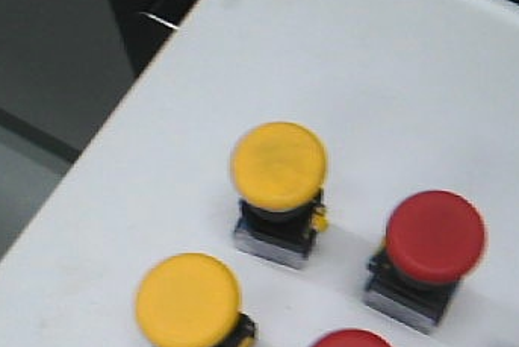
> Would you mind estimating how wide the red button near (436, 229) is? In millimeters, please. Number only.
37
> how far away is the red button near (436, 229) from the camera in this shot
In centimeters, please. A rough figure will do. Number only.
28
